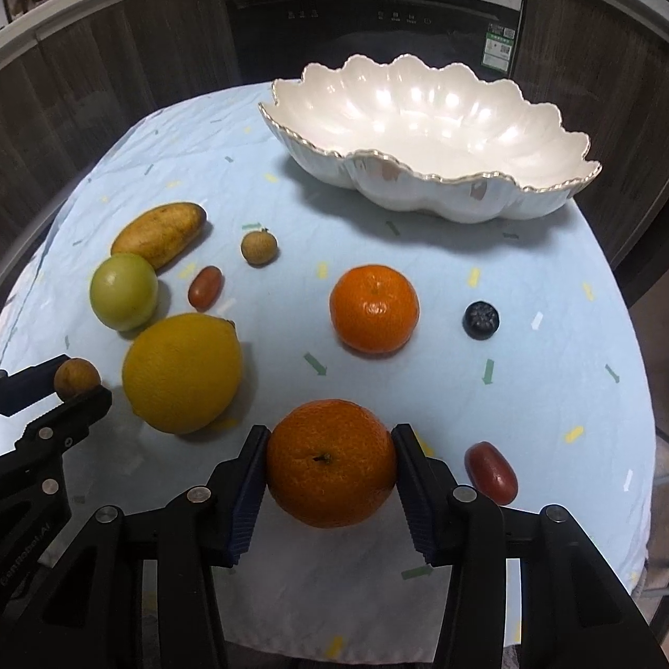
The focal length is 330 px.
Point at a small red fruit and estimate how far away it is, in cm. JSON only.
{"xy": [206, 293], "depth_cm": 18.5}
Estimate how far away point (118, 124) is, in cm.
42.1
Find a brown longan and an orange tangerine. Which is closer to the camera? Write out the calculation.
Brown longan: at (259, 247), depth ≈ 19.1 cm
Orange tangerine: at (331, 477), depth ≈ 9.0 cm
Compare the depths: 9.0 < 19.1
Closer: orange tangerine
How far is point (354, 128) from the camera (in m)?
0.268
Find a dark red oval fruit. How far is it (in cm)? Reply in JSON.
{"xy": [492, 472], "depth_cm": 12.7}
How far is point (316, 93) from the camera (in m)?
0.248
